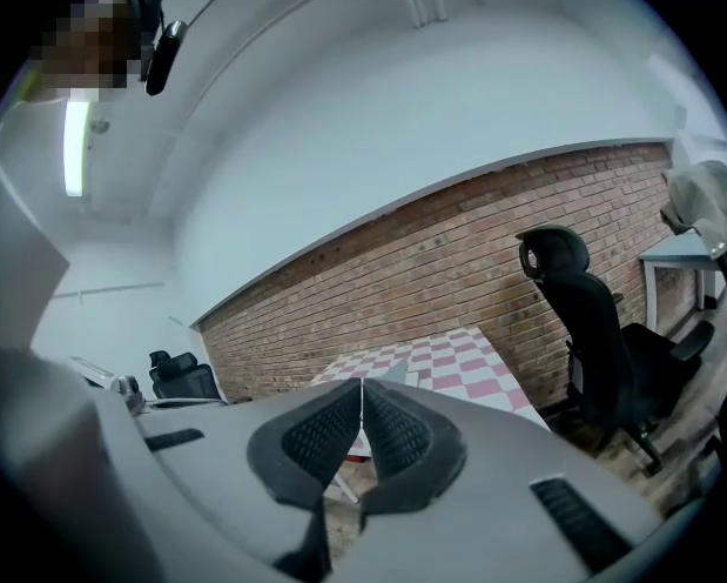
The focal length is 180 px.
the spot at pixel (342, 306) distance from viewpoint: 104.7 cm
the table at pixel (470, 362) observed depth: 50.4 cm
the spot at pixel (347, 202) z-depth: 83.3 cm
the spot at pixel (258, 360) vs the spot at pixel (352, 161) farther: The spot at pixel (258, 360)
the spot at pixel (293, 226) distance to camera: 96.9 cm
